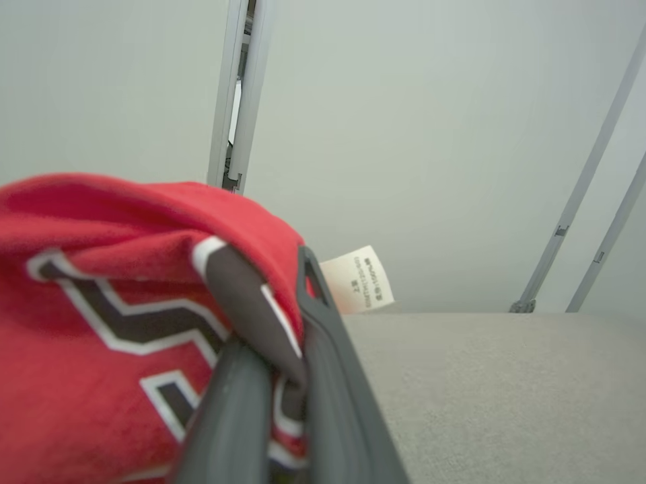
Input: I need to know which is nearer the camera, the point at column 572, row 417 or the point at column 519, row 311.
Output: the point at column 572, row 417
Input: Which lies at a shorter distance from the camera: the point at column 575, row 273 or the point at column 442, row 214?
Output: the point at column 442, row 214
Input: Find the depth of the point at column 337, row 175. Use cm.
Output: ~72.2 centimetres
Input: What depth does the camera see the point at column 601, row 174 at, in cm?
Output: ~102.9 centimetres
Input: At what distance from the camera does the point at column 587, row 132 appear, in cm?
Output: ~96.6 centimetres
